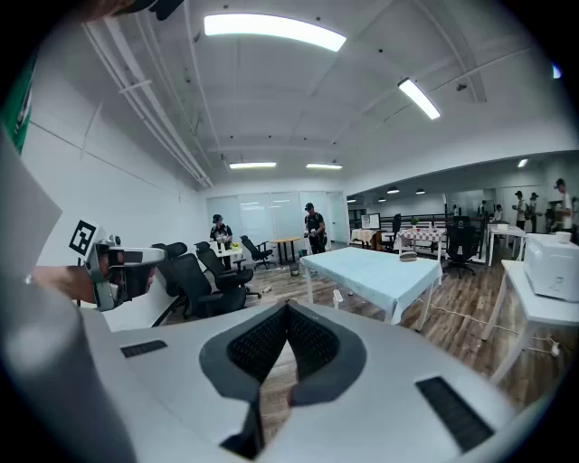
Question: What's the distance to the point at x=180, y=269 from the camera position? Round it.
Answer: About 4 feet

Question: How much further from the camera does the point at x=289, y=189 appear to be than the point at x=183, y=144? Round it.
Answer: About 10 feet

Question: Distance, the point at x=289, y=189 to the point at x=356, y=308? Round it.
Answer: About 14 feet

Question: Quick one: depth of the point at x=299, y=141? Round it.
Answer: About 12 feet

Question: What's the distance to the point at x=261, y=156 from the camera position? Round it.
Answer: About 13 feet

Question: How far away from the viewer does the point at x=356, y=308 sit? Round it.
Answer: About 5 feet

